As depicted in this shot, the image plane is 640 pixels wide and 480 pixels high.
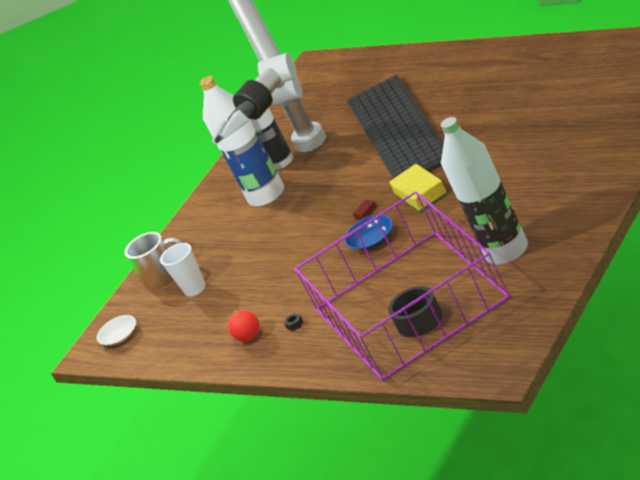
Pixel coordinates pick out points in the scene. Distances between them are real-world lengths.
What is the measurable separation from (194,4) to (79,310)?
1690mm

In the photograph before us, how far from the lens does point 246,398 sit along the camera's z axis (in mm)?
4839

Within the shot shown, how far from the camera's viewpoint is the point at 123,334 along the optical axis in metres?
4.04

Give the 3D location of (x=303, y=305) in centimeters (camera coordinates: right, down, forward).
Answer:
(-3.3, 13.1, 386.3)

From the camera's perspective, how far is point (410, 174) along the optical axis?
4.01 meters

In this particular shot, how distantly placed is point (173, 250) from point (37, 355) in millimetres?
1462

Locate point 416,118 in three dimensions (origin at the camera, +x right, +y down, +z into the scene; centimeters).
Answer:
(21.1, -26.6, 422.3)

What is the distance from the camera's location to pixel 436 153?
4076mm

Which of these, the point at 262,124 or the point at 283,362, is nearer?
the point at 283,362

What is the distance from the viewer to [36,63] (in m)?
6.97

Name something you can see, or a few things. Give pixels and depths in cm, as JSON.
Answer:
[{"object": "sponge", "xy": [418, 184], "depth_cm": 396.7}]

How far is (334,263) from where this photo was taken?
12.916 feet

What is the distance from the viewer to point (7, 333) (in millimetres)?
5564

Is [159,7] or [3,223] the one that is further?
[159,7]

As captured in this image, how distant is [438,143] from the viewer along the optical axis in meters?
4.11

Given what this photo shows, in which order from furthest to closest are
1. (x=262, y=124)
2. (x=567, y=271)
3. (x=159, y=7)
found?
(x=159, y=7) → (x=262, y=124) → (x=567, y=271)

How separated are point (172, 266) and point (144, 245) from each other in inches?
7.26

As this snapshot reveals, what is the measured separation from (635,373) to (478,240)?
797 millimetres
